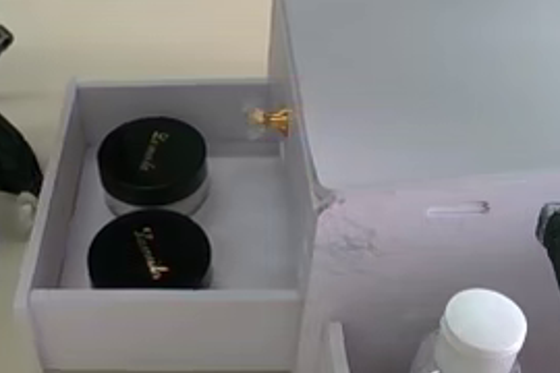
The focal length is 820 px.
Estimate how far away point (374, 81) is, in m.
0.301
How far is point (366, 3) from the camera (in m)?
0.344
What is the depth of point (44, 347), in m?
0.332
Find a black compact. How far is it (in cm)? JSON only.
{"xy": [154, 247], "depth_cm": 34.9}
